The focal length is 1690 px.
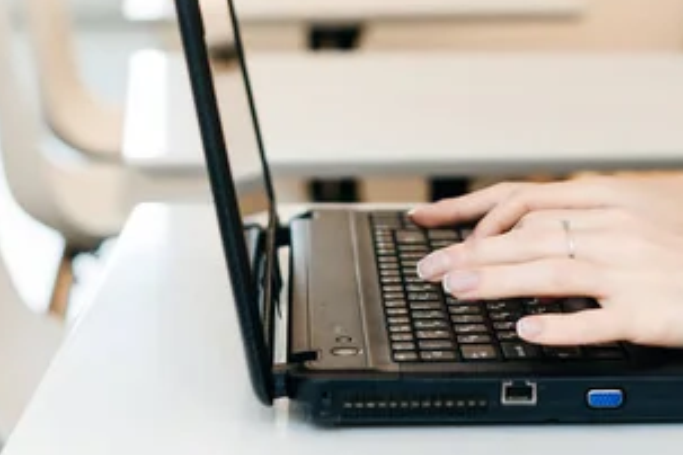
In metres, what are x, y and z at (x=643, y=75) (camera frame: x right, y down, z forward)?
(0.47, -0.23, 2.58)

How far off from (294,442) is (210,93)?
22 cm

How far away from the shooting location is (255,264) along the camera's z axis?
1252mm

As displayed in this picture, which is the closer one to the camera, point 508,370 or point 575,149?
point 508,370

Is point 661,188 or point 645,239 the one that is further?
point 661,188

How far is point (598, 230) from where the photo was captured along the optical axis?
1.16 metres

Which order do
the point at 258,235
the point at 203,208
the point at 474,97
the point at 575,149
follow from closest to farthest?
the point at 258,235
the point at 203,208
the point at 575,149
the point at 474,97

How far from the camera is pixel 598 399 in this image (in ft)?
3.45

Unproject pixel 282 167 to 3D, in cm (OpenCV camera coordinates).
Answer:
(-7, -7, 198)

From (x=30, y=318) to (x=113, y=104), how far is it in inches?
61.0

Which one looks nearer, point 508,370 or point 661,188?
point 508,370

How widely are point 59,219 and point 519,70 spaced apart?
2.59 feet

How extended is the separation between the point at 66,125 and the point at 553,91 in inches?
47.8

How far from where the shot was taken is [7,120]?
270cm

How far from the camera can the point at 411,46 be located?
4415 mm

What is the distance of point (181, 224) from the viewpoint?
1.59 m

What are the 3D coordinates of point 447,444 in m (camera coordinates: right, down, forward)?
(0.06, 0.13, 1.03)

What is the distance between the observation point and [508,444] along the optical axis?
3.38ft

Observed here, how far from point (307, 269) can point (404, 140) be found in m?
0.76

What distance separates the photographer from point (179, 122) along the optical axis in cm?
221

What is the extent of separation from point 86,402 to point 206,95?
0.77ft

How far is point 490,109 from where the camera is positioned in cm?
229

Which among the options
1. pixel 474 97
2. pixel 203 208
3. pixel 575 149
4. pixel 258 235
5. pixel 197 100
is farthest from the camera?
pixel 474 97
